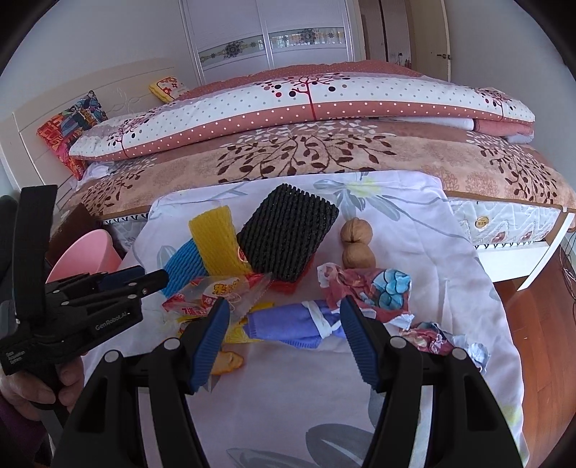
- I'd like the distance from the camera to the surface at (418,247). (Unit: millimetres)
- 222 millimetres
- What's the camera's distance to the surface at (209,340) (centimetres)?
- 8.5 centimetres
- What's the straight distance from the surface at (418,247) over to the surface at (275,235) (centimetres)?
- 16.2 centimetres
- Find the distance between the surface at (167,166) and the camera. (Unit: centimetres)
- 48.0 centimetres
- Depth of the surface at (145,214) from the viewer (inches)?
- 16.9 inches
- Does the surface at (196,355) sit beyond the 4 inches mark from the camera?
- no
